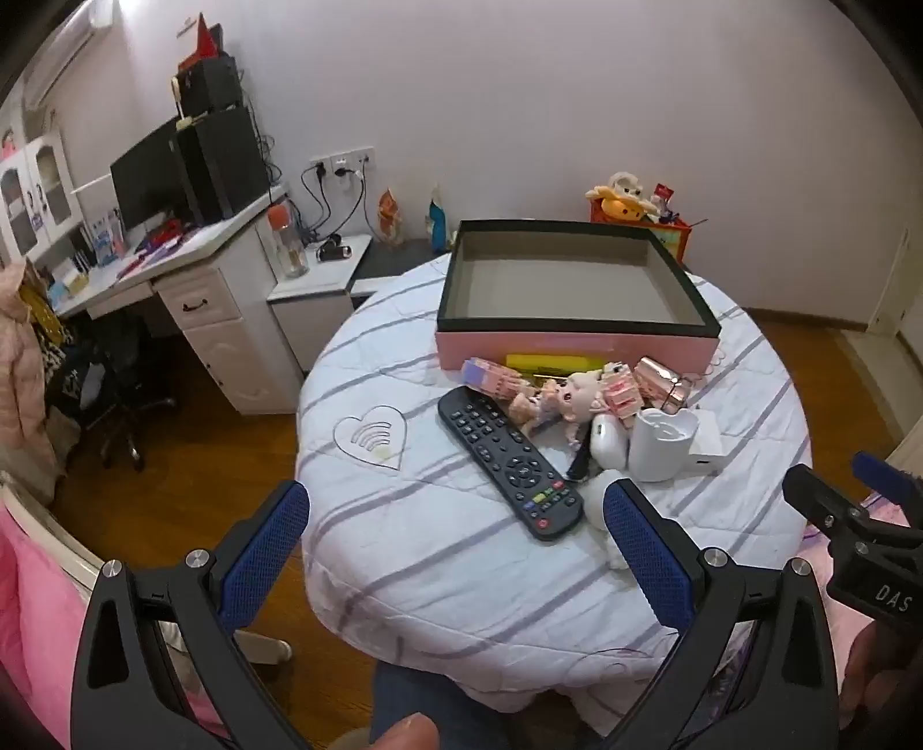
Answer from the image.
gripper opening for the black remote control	4.1cm.
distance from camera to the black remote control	23.1cm.
